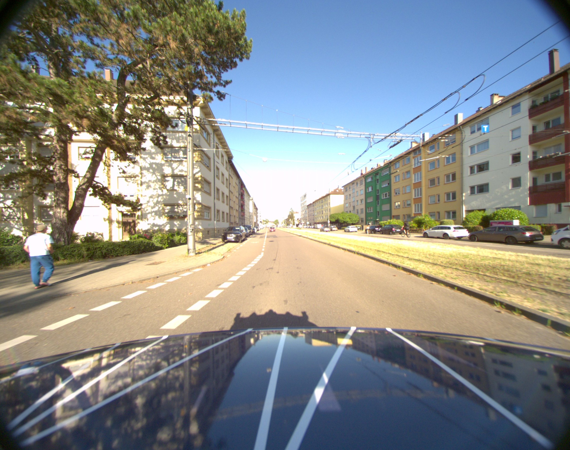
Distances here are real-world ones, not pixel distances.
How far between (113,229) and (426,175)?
46.1m

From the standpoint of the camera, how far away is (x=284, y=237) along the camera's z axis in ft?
89.4

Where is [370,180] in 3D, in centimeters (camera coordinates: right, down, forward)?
(2284, -1263, 5399)

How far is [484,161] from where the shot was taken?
25844 mm

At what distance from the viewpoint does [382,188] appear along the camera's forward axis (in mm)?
48578

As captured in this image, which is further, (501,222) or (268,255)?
(501,222)

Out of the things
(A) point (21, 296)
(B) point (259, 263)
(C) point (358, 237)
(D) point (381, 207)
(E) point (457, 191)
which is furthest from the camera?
(D) point (381, 207)

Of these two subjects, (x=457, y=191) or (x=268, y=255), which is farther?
(x=457, y=191)

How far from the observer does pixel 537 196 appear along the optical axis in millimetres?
20713

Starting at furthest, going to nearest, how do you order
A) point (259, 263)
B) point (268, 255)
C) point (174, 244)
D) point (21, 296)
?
point (174, 244) > point (268, 255) > point (259, 263) > point (21, 296)

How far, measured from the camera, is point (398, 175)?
1688 inches

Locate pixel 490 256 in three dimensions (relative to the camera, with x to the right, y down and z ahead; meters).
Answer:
(8.03, 1.13, 7.84)

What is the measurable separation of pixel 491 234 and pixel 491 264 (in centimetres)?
1467

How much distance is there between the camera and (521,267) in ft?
19.9

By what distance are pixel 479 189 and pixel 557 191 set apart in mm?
7545

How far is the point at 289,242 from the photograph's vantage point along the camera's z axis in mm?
18384

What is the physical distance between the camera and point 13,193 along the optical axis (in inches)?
800

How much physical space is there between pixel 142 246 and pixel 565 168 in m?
35.6

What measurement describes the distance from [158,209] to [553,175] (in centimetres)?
4246

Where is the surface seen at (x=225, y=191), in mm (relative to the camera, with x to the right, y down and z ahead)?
(-10352, -6209, 34281)

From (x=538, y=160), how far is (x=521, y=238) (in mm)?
12908

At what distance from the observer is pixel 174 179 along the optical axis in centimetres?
2142

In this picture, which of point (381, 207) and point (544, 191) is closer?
point (544, 191)
